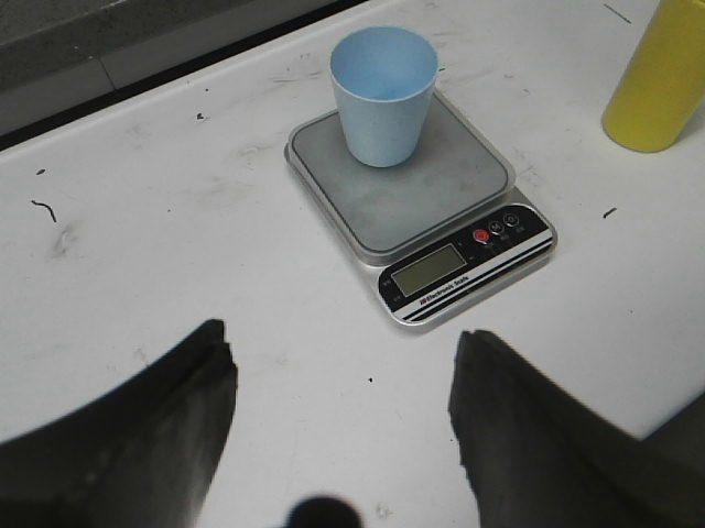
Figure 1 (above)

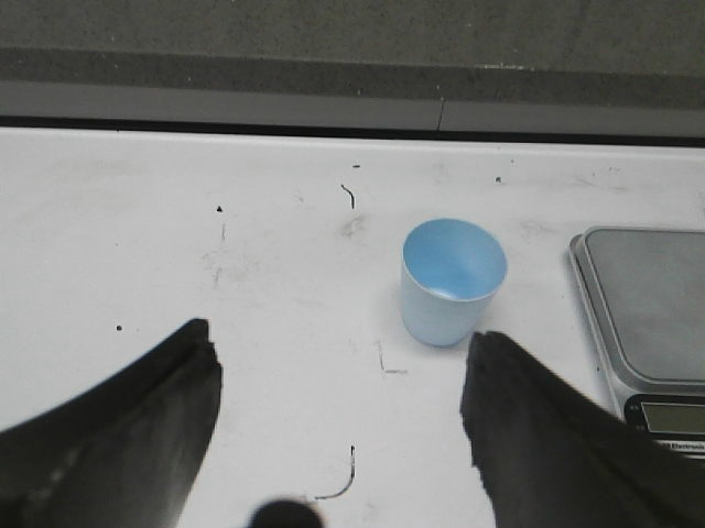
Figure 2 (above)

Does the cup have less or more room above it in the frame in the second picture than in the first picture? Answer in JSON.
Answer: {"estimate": "more"}
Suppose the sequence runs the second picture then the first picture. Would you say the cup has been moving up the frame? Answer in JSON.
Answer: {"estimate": "yes"}
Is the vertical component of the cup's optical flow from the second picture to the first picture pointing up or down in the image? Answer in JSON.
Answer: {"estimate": "up"}
